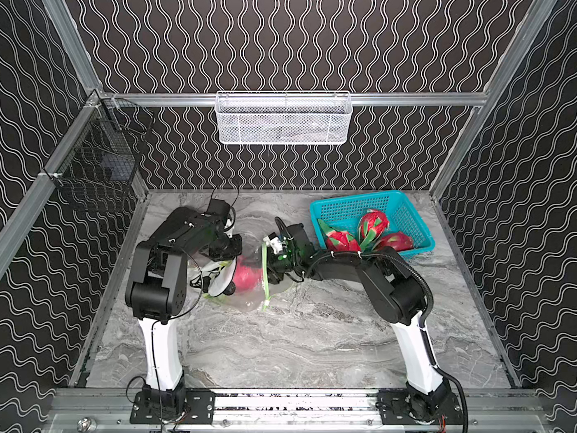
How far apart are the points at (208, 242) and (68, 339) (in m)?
0.49
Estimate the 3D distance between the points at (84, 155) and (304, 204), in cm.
75.5
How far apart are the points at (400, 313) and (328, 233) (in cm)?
45.9
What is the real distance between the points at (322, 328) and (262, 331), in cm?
17.2
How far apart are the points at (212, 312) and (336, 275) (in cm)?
41.9
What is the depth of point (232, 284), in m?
0.89
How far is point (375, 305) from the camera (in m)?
0.60
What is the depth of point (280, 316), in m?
0.92
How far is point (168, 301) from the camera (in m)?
0.54
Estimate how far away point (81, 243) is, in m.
0.89
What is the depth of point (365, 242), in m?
1.02
